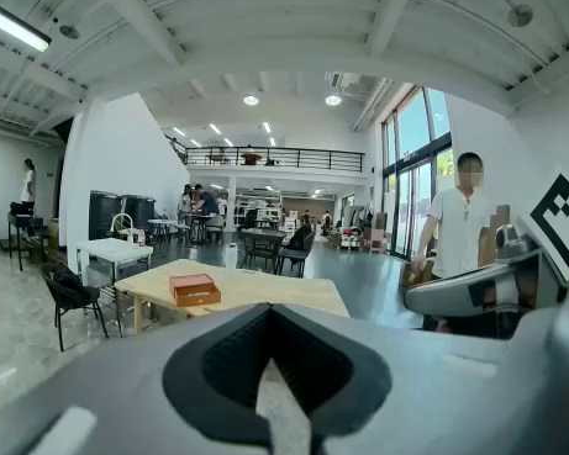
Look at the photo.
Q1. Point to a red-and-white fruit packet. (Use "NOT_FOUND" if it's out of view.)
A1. NOT_FOUND

Q2. How far from the camera would you say the box near x=195, y=290 is? [feet] Digits only. (Use "NOT_FOUND" if it's out of view.)
A2. 3.2

